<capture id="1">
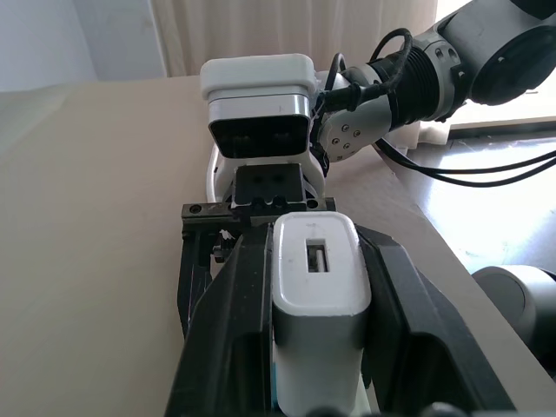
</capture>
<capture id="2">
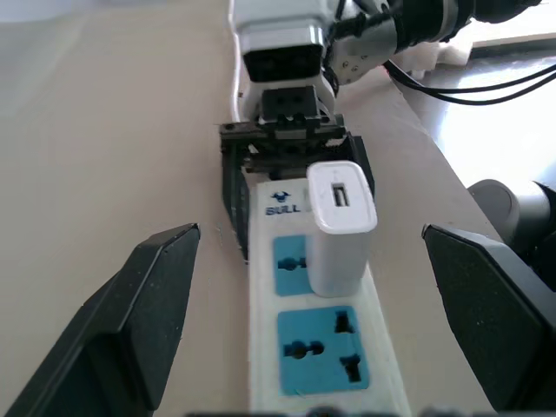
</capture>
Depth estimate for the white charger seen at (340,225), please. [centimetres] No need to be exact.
About 13cm.
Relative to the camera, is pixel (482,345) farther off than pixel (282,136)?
No.
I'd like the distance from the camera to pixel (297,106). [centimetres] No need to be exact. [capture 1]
About 13cm.
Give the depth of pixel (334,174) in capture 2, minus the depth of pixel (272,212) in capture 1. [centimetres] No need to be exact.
-2cm.
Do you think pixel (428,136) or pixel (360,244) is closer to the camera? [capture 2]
Pixel (360,244).
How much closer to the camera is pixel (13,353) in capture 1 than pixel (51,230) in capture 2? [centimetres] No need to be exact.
7cm.
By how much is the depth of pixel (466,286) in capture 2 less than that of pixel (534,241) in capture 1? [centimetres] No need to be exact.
118cm.
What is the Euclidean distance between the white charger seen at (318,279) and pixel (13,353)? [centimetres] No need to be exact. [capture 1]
About 20cm.
